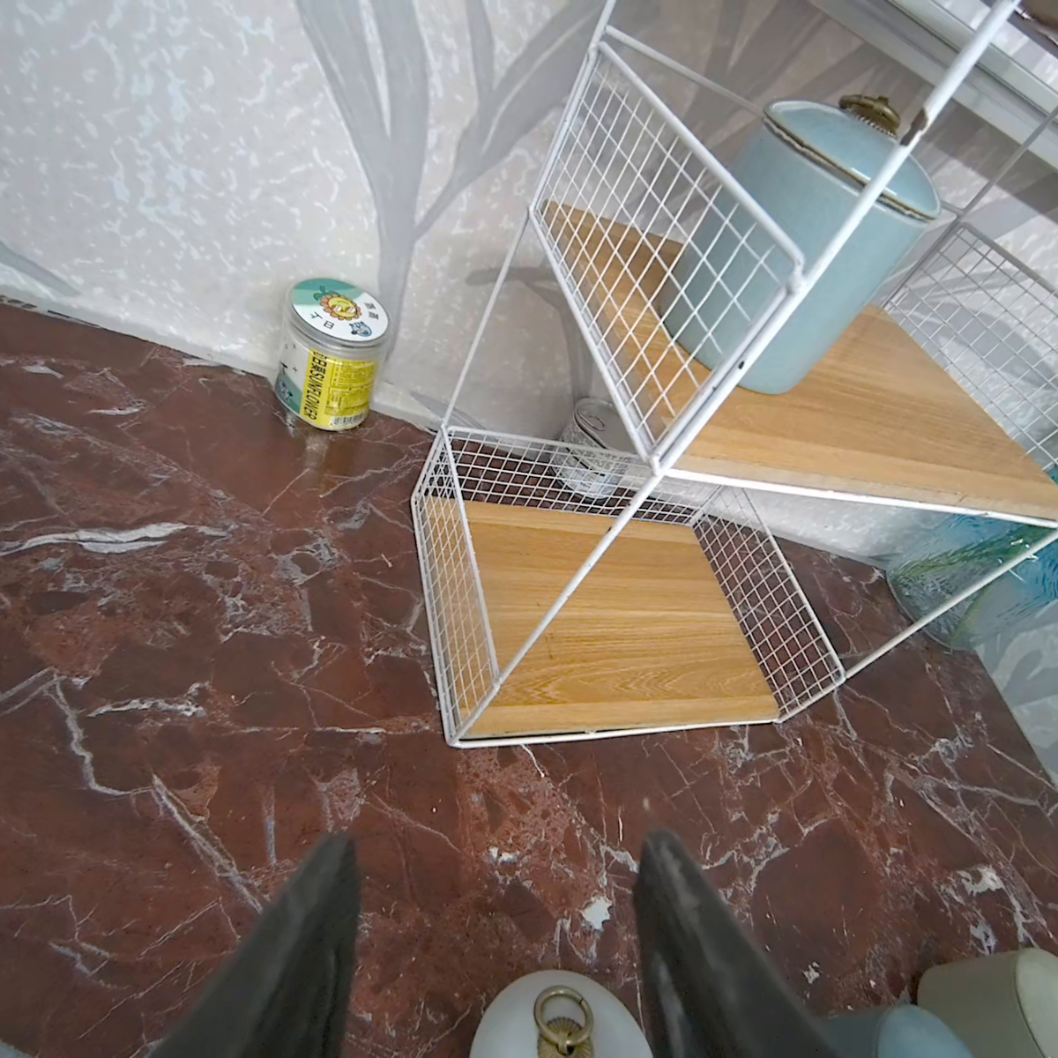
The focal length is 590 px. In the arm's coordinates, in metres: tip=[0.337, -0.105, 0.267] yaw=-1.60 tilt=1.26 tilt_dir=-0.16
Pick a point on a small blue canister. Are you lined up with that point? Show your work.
Small blue canister: pixel (808, 163)
Going straight down, the gripper lands at: (275, 1039)
Error right in the image ≈ 0.092 m
Error up in the image ≈ 0.211 m
Image right, in the arm's axes = (cos(yaw), sin(yaw)) = (cos(-1.60), sin(-1.60)) = (-0.029, -1.000)
Image up, in the arm's axes = (-sin(yaw), cos(yaw)) = (1.000, -0.029)
Move = error right × image right + error up × image up = 0.092 × (-0.029, -1.000) + 0.211 × (1.000, -0.029) = (0.208, -0.098) m
New position = tip + move = (0.337, -0.105) + (0.208, -0.098) = (0.545, -0.203) m
Distance to move = √(0.208² + (-0.098)²) = 0.230 m
Lined up (within 0.02 m)? 0.230 ≥ 0.02, so no
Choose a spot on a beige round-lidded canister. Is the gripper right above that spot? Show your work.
Beige round-lidded canister: pixel (1014, 1001)
Going straight down, the gripper lands at: (275, 1039)
Error right in the image ≈ 0.406 m
Error up in the image ≈ 0.024 m
Image right, in the arm's axes = (cos(yaw), sin(yaw)) = (cos(-1.60), sin(-1.60)) = (-0.029, -1.000)
Image up, in the arm's axes = (-sin(yaw), cos(yaw)) = (1.000, -0.029)
Move = error right × image right + error up × image up = 0.406 × (-0.029, -1.000) + 0.024 × (1.000, -0.029) = (0.012, -0.407) m
New position = tip + move = (0.337, -0.105) + (0.012, -0.407) = (0.349, -0.512) m
Distance to move = √(0.012² + (-0.407)²) = 0.407 m
Lined up (within 0.02 m)? 0.407 ≥ 0.02, so no
